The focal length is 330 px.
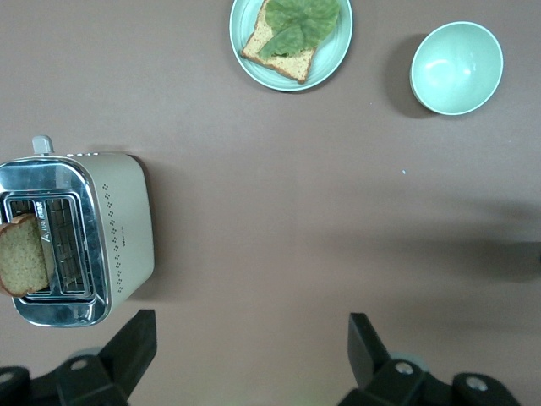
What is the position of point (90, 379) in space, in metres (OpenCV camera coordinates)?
(-0.056, 0.053, 0.099)

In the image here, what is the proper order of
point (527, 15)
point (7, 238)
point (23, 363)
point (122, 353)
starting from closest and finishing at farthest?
point (122, 353)
point (7, 238)
point (527, 15)
point (23, 363)

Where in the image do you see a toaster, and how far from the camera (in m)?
(76, 238), 0.450 m

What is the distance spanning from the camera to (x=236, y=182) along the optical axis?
0.60m

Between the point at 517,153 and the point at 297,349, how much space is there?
542mm

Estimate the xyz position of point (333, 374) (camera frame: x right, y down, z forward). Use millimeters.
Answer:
(123, 341, 663)

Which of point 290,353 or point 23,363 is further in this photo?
point 23,363

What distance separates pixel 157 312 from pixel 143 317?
0.58m

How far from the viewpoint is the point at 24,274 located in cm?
44.3

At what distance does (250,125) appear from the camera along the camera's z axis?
1.903ft

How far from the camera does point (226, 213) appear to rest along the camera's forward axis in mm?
614

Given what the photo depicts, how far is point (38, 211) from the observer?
44.4 cm

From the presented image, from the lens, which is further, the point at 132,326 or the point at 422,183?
the point at 422,183

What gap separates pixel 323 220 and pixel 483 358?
42.0 cm

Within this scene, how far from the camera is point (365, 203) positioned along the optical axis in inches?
23.37

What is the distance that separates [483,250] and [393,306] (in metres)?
0.19

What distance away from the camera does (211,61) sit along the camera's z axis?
564 mm

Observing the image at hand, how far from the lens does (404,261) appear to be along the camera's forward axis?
610mm
